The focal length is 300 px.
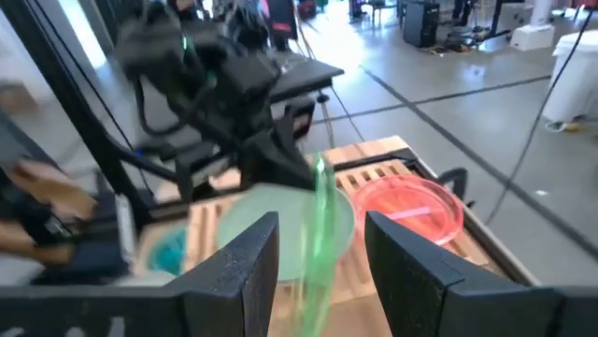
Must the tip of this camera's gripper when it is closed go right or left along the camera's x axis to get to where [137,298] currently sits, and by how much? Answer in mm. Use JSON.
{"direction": "left", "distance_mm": 29}

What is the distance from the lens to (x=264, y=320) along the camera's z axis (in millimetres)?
82

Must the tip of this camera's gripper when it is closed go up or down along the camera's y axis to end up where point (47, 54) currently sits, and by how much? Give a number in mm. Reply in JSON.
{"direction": "up", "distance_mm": 223}

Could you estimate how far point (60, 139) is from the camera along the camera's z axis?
3.238 m

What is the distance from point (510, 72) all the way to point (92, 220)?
397.5cm

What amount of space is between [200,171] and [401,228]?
0.216 meters

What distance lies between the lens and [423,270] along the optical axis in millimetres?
67

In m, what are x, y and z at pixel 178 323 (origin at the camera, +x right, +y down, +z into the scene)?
(-0.014, 0.018, 0.036)

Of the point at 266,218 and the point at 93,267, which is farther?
the point at 93,267

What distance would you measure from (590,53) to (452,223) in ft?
8.405

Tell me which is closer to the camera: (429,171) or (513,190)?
(429,171)

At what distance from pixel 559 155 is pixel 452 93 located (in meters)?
1.243

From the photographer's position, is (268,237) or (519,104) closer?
(268,237)

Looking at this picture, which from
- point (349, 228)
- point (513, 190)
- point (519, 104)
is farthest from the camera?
point (519, 104)

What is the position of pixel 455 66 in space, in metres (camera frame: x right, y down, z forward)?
(1.924, -1.247, 3.621)

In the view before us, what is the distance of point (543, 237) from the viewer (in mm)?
1540

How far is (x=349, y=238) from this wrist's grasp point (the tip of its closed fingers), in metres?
0.328

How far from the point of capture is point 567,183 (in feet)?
6.007

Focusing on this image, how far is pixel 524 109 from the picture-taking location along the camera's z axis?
261.1cm

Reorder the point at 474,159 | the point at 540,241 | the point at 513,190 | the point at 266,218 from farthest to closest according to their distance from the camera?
the point at 474,159, the point at 513,190, the point at 540,241, the point at 266,218

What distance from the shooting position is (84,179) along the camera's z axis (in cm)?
152.2

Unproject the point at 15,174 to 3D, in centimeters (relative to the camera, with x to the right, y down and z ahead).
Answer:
(-100.8, 1.4, 107.7)

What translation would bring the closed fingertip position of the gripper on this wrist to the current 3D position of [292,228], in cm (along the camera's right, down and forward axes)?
(-1.5, 6.3, 31.7)

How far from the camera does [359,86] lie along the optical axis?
3.531 m

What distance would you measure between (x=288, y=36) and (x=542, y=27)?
4.167 metres

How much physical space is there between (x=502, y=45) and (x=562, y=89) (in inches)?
85.19

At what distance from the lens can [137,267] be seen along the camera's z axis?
672 millimetres
